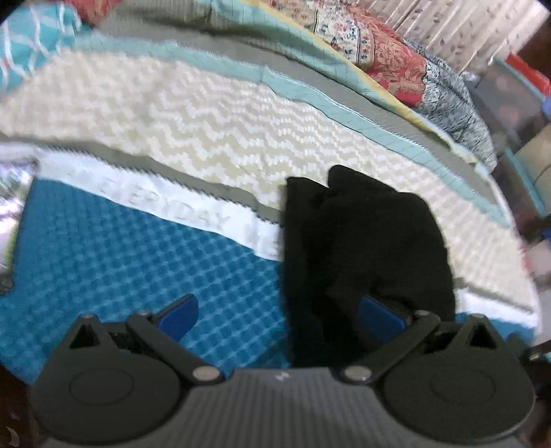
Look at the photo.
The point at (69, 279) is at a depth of 0.149 m.
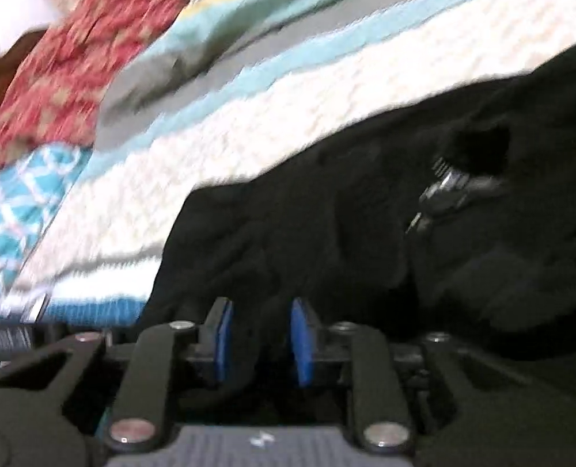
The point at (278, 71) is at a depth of 0.561 m.
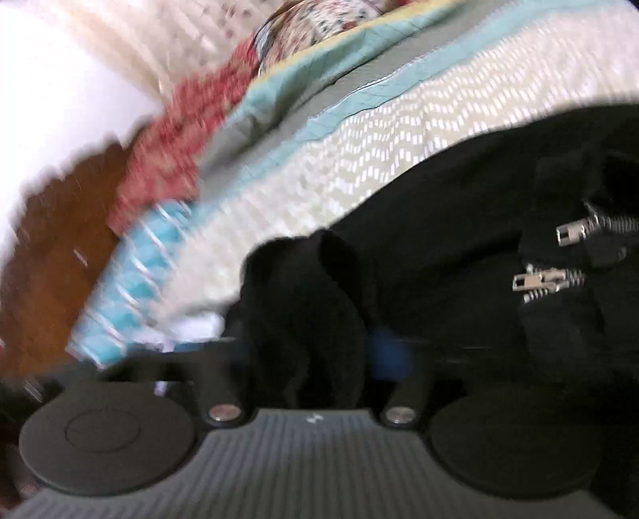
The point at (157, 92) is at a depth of 1.261 m.
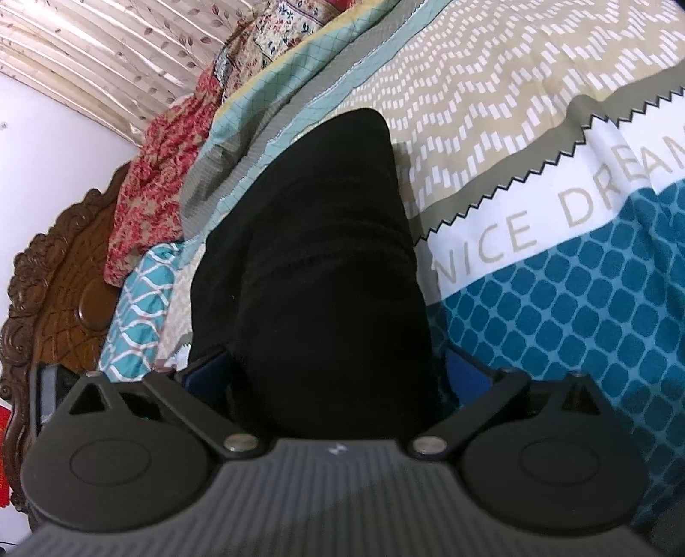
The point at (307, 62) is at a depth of 0.514 m.
